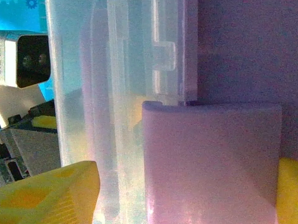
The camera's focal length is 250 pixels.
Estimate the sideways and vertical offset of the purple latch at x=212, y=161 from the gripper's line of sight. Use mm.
right 10 mm; up 14 mm
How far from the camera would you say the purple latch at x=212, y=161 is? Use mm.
about 79 mm
